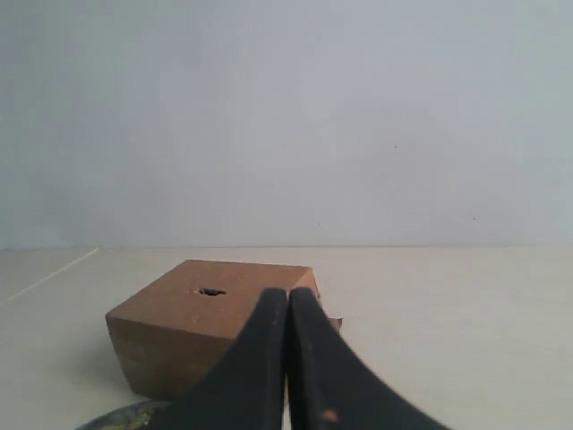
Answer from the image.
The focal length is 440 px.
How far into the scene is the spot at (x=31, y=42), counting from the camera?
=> 93.1 cm
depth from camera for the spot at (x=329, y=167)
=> 73.3 cm
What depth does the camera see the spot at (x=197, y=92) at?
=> 79.6 cm
